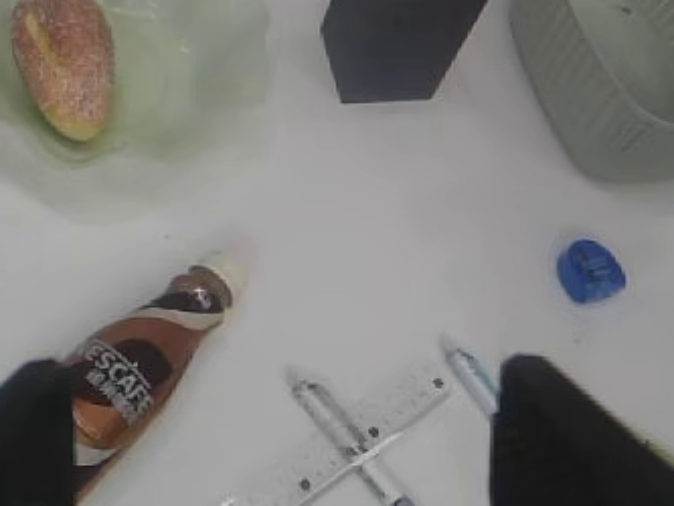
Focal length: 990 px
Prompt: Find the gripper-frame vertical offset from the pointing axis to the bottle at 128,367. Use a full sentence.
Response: For the arm to point straight at the bottle at 128,367, its up/down shift in the gripper's own frame is 208 millimetres down.

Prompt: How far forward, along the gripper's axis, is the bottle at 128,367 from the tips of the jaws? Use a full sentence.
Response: The approach-axis offset between the TCP and the bottle at 128,367 is 341 millimetres.

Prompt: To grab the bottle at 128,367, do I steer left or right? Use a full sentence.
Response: Aligning the TCP with the bottle at 128,367 requires a shift to the left.

